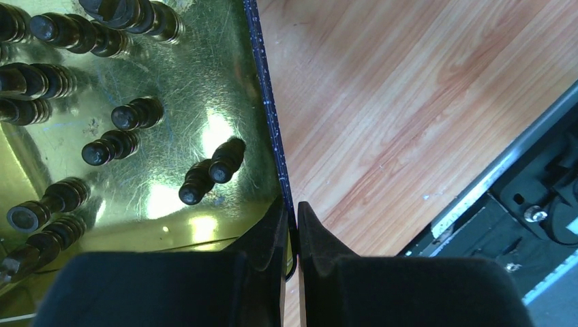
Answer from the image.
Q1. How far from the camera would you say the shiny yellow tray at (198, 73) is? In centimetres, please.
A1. 14.9

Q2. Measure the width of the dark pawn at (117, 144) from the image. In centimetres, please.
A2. 1.5

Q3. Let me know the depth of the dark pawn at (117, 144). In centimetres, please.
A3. 15.0

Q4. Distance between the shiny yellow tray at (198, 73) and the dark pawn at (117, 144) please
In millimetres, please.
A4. 55

